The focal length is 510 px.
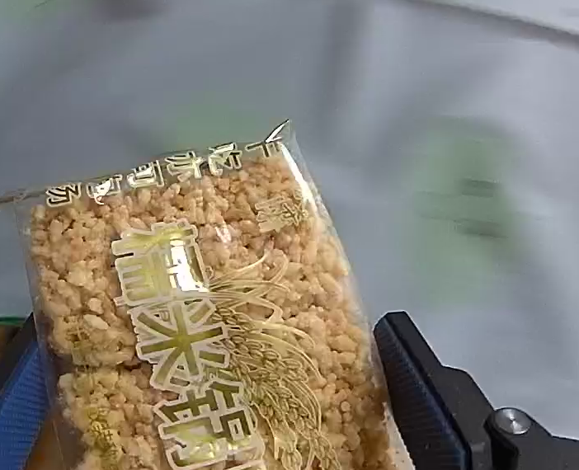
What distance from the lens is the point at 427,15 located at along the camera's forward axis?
0.19 m

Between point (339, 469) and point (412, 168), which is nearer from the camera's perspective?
point (339, 469)

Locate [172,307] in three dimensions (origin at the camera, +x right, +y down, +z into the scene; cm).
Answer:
(-2.3, 1.5, 9.8)

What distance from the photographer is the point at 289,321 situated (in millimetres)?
101

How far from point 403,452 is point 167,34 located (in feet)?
0.56

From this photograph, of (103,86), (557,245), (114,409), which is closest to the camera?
(114,409)

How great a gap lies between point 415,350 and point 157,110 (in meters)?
0.13

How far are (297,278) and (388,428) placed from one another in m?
0.04

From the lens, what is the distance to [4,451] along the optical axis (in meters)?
0.07

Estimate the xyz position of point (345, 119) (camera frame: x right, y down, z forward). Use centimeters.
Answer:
(2.0, -4.0, 17.6)

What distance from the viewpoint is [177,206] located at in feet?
0.35

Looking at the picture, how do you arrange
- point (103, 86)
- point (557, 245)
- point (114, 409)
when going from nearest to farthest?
point (114, 409), point (557, 245), point (103, 86)

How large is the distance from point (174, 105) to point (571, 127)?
154mm

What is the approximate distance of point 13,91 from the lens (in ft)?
0.60

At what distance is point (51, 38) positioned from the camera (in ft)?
0.63

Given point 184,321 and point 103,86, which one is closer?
point 184,321

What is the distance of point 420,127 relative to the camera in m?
0.17

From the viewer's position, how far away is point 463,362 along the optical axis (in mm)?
151

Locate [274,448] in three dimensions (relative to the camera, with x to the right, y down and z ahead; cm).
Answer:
(-0.2, 4.1, 9.2)

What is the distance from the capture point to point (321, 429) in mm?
95

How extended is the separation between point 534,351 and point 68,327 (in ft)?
0.45

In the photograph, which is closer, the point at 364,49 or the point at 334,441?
the point at 334,441

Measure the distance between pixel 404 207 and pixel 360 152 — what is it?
2.4cm
